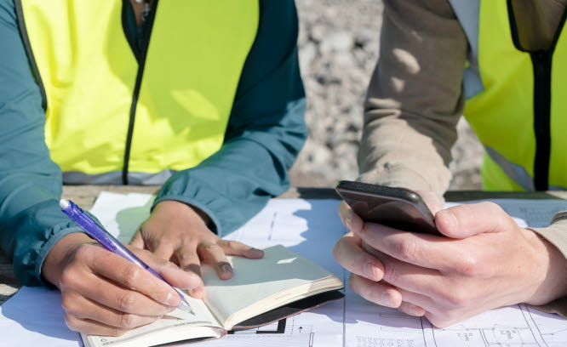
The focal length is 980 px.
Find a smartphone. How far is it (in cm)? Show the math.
Position in the image: (388, 207)
Opposite edges: (335, 188), (441, 234)
Size in pixels = √((441 − 335)² + (234 − 188)²) = 116 px
Physical size ≈ 9.0 cm
Depth = focal length × physical size ÷ size in pixels = 980 × 9.0 ÷ 116 = 76.0 cm
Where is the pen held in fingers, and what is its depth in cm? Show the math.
Position in the image: (111, 241)
Opposite edges: (60, 201), (193, 313)
Size in pixels = √((193 − 60)² + (313 − 201)²) = 174 px
Physical size ≈ 14.3 cm
Depth = focal length × physical size ÷ size in pixels = 980 × 14.3 ÷ 174 = 80.5 cm
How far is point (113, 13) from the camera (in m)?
1.098
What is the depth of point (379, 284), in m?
0.818
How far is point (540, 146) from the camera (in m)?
1.120
